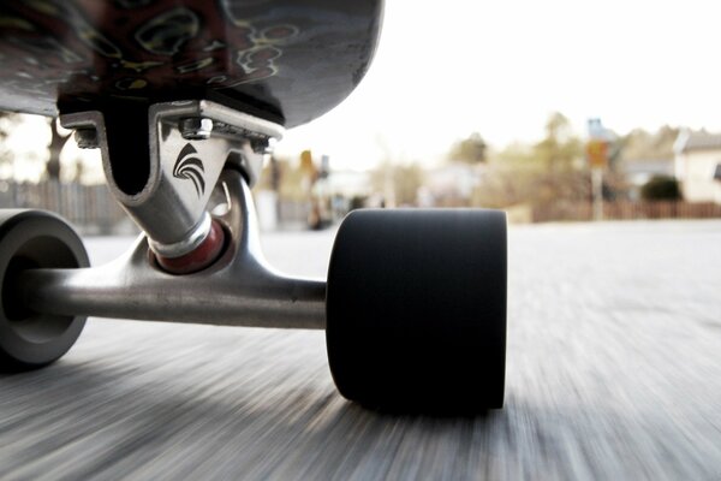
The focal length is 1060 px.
the skateboard wheel @ <419, 310> width across:
6 centimetres
the red bushing @ <196, 254> ↔ the skateboard wheel @ <419, 310> distance:
10 centimetres
lens-to-red bushing distance:
41 centimetres
